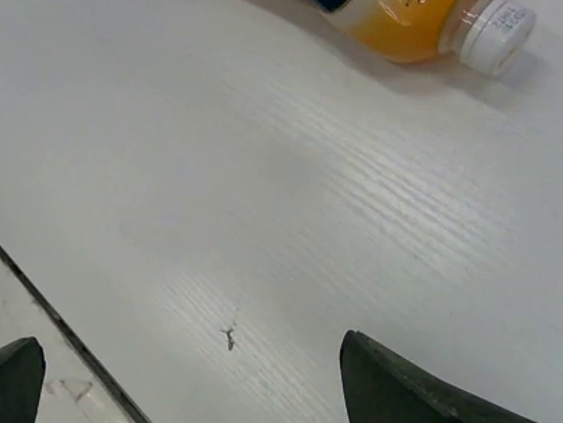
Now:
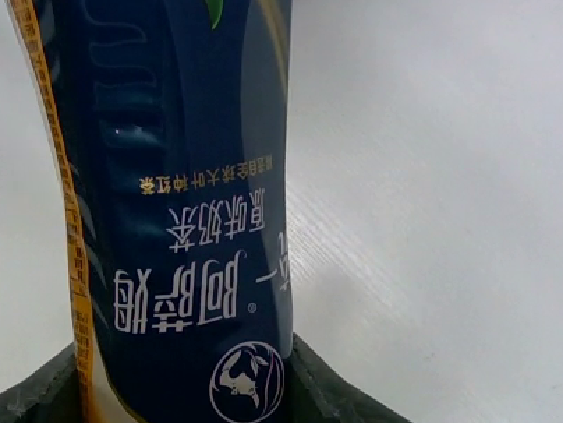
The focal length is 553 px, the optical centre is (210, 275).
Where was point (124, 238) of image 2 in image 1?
moved
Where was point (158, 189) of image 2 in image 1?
moved
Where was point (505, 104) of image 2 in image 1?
out of view
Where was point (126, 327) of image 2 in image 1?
moved
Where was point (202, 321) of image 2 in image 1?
moved
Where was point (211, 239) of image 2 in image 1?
moved
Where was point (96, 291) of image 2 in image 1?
moved
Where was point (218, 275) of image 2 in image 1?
moved
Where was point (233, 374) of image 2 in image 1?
moved
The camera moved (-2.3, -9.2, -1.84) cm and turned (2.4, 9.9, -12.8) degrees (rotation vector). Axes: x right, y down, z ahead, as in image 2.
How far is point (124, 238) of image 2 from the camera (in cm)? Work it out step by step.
Same point in image 1: it moved, so can't triangulate
Depth ≈ 9.5 cm
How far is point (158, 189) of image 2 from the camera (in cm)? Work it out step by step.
Same point in image 1: it moved, so can't triangulate
Depth ≈ 9.3 cm
